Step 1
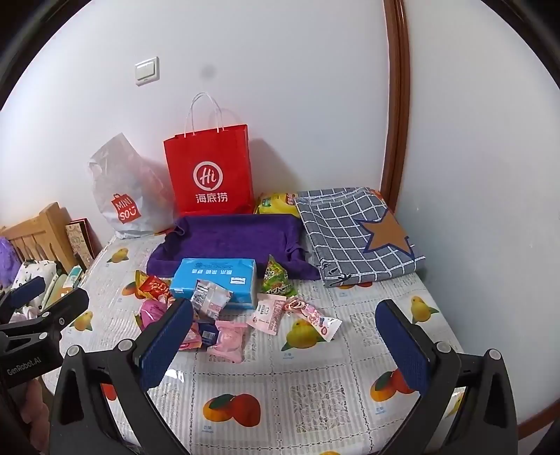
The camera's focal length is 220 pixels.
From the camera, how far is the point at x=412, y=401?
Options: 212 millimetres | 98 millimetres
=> 212 millimetres
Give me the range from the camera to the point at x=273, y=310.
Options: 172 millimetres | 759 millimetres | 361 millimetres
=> 361 millimetres
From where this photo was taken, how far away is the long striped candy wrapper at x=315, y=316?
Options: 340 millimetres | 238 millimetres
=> 340 millimetres
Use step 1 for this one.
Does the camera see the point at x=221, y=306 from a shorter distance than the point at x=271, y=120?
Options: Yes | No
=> Yes
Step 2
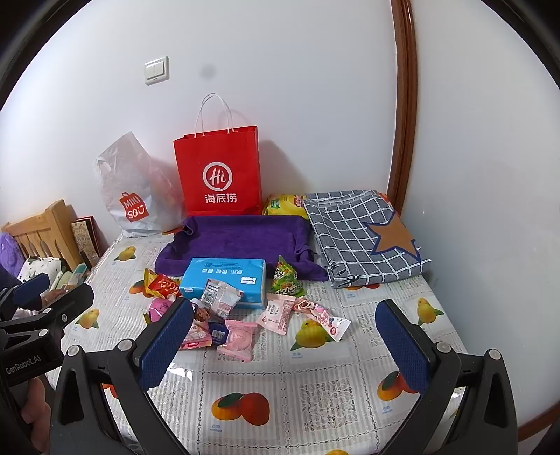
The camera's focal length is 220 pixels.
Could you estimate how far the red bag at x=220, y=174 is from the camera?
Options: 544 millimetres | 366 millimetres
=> 544 millimetres
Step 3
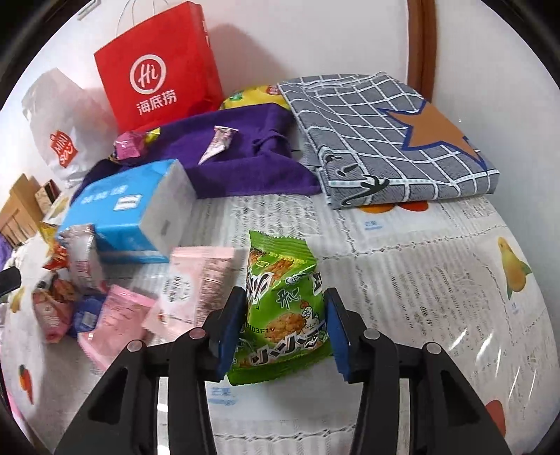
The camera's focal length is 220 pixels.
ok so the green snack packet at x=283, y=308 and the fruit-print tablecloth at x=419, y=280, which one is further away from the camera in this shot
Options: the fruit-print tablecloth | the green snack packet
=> the fruit-print tablecloth
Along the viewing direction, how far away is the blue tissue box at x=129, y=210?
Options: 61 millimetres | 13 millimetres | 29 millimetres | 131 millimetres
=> 131 millimetres
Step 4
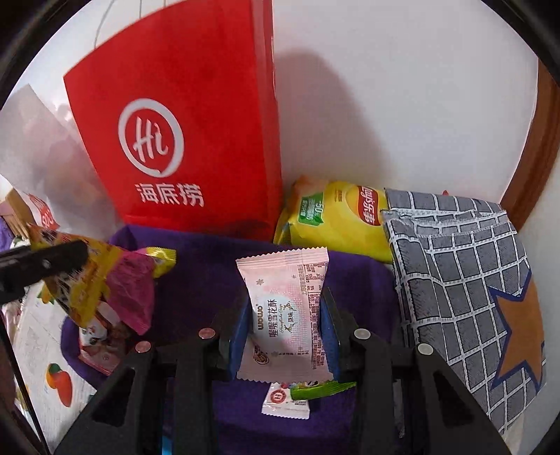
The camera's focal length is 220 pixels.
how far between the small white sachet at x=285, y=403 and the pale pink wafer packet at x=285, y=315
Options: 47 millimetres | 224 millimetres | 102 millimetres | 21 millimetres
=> 102 millimetres
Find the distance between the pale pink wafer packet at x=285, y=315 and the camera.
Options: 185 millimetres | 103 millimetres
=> 103 millimetres
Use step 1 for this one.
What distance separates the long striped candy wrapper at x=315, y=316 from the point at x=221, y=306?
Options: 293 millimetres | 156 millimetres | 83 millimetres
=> 156 millimetres
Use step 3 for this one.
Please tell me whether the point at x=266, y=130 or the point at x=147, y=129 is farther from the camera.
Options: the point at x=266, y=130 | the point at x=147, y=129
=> the point at x=147, y=129
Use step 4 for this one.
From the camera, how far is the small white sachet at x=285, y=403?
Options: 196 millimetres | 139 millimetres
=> 139 millimetres
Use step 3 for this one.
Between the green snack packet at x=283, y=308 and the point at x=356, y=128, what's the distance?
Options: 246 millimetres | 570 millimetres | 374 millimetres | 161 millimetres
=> 246 millimetres
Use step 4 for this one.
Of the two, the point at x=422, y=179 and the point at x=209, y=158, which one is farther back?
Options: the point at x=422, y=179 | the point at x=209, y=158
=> the point at x=422, y=179
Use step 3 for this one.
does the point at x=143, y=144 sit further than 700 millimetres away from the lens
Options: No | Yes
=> No
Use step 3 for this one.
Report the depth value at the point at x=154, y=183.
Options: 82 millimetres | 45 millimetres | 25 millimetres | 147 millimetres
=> 147 millimetres
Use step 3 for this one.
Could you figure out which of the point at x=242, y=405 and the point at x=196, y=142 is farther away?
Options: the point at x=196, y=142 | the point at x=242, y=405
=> the point at x=196, y=142
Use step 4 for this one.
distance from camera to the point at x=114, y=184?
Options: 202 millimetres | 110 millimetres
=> 202 millimetres
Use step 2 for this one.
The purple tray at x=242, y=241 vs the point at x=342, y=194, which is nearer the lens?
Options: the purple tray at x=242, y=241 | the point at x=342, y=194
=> the purple tray at x=242, y=241
